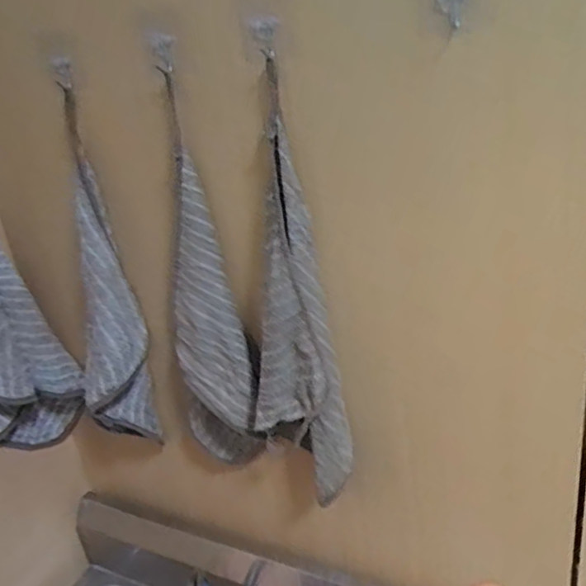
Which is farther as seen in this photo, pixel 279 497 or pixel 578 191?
pixel 279 497

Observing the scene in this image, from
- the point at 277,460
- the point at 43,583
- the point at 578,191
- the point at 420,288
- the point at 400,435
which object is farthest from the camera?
the point at 43,583

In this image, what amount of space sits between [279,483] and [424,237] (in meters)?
0.36

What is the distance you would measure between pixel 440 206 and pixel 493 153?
0.209 ft

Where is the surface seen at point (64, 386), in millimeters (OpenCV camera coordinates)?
(-296, 121, 752)

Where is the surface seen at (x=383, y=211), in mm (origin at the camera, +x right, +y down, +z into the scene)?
(80, -72, 513)

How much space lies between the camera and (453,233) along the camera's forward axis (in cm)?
49.2

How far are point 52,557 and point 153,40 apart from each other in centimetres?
71.4

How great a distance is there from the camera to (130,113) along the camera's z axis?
0.67 metres

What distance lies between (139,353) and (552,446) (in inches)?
17.15

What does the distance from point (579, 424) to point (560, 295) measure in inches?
4.53

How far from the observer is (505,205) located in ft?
1.50

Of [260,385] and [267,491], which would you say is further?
[267,491]

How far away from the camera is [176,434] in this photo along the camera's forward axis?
2.554ft

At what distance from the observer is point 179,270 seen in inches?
23.02

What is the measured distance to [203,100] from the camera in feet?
1.73

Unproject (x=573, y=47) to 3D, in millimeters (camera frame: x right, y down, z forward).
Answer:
(186, -163, 385)

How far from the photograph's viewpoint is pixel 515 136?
43.1 cm

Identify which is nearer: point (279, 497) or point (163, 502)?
point (279, 497)

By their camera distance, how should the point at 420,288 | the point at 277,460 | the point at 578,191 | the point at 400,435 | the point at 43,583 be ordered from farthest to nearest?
the point at 43,583 → the point at 277,460 → the point at 400,435 → the point at 420,288 → the point at 578,191

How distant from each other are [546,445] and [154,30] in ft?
1.68

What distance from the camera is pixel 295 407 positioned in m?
0.56

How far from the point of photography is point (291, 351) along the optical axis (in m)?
0.54
